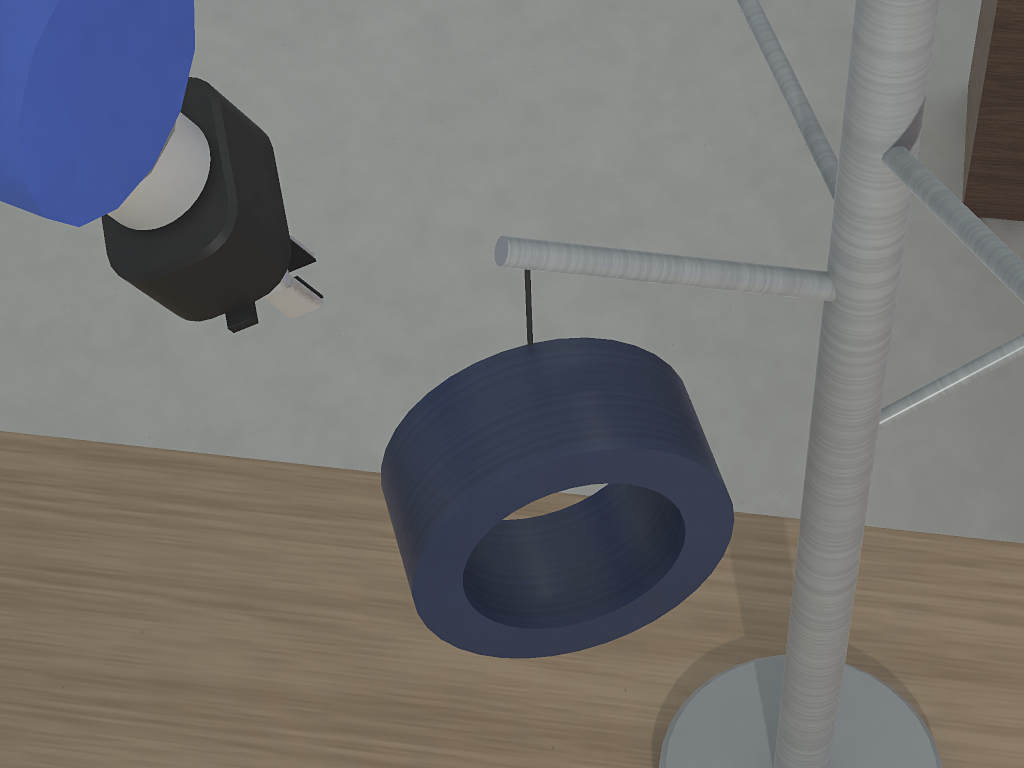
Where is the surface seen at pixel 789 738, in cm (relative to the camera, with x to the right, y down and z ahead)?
(11.7, 14.9, 96.2)

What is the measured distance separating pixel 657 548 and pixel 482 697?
28.7 cm

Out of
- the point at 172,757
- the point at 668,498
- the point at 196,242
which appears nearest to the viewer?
the point at 668,498

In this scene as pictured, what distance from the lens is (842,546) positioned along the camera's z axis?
85.3cm

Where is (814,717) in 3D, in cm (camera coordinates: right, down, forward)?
(12.5, 13.7, 94.3)

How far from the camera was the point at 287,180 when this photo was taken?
100.74 inches

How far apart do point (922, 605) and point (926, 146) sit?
5.122 feet

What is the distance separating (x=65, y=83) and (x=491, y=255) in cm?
171.9

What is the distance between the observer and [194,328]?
2419 millimetres

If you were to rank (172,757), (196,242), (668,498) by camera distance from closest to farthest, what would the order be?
(668,498) → (196,242) → (172,757)

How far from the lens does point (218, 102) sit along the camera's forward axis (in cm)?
91.2

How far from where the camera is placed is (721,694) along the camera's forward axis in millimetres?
1025

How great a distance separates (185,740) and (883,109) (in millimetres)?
498

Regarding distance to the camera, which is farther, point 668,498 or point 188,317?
point 188,317

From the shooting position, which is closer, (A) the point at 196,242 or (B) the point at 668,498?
(B) the point at 668,498

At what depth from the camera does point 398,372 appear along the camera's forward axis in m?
2.370

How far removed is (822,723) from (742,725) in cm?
7.2

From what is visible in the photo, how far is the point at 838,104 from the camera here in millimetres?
2610

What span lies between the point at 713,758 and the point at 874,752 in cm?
7.1

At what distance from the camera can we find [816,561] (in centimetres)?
86.3

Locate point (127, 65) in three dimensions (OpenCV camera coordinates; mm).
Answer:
(-133, -110, 791)

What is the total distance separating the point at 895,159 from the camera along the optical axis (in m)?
0.691

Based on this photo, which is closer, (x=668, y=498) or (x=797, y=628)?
(x=668, y=498)
